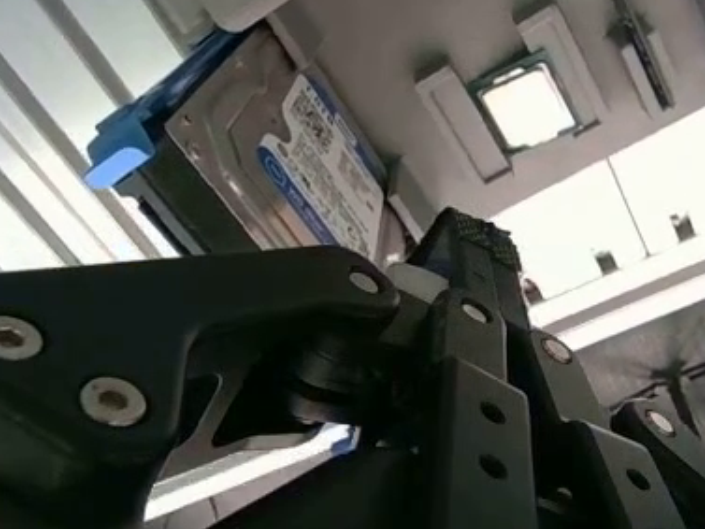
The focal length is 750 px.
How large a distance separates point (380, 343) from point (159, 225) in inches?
4.08

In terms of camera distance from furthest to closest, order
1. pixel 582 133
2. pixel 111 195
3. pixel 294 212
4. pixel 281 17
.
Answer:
pixel 111 195
pixel 582 133
pixel 281 17
pixel 294 212

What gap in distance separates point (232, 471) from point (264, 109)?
27.6cm

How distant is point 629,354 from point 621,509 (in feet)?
4.572

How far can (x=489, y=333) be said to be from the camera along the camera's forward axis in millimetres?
116

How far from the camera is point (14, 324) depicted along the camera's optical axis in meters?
0.078

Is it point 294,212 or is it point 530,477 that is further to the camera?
point 294,212

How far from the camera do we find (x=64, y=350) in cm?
7.7

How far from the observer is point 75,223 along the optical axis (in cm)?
38.1

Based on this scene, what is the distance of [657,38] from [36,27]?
0.258 metres

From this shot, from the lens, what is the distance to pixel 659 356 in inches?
53.97

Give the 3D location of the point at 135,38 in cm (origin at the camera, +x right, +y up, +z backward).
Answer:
(-9.2, 9.7, -33.2)

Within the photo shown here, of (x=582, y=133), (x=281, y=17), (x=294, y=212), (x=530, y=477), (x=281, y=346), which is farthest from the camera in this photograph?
(x=582, y=133)

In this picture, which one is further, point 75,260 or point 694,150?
point 75,260

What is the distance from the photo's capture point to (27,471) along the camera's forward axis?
7.0 cm

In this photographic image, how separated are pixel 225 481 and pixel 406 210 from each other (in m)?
0.236

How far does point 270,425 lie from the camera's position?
0.107m

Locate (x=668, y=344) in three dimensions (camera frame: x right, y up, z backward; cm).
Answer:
(60.0, -15.2, -135.7)

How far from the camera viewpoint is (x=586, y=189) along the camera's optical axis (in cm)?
34.3

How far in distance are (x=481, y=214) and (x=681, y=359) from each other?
3.906 feet

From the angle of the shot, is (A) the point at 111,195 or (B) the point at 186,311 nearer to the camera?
(B) the point at 186,311

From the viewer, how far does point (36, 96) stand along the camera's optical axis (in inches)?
13.77

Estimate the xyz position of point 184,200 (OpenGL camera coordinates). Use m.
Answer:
(-0.042, 0.016, -0.191)
